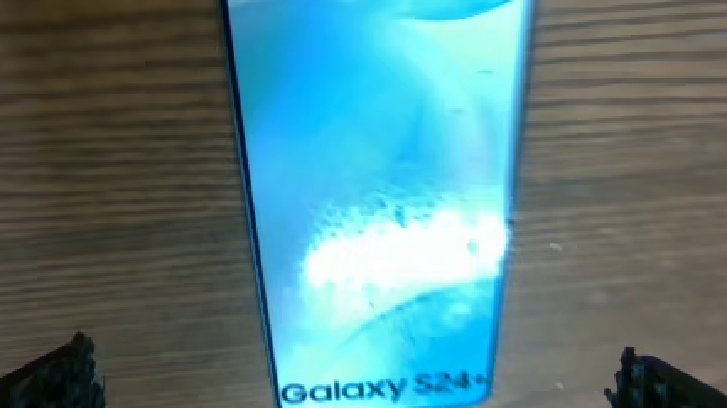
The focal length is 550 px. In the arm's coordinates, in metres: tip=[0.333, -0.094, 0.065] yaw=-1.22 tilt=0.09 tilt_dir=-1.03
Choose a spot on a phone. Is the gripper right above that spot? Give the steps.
Phone: at (378, 5)
Where the gripper would land: (339, 210)
Error right in the image ≈ 0.009 m
Error up in the image ≈ 0.054 m
Image right, in the arm's axes = (cos(yaw), sin(yaw)) = (cos(-1.22), sin(-1.22)) = (0.344, -0.939)
Image up, in the arm's axes = (-sin(yaw), cos(yaw)) = (0.939, 0.344)
Move = error right × image right + error up × image up = 0.009 × (0.344, -0.939) + 0.054 × (0.939, 0.344) = (0.054, 0.010) m
Goal = tip + move = (0.333, -0.094) + (0.054, 0.010) = (0.387, -0.084) m
Distance to move = √(0.054² + 0.010²) = 0.055 m
Lined up (within 0.02 m)? 0.055 ≥ 0.02, so no
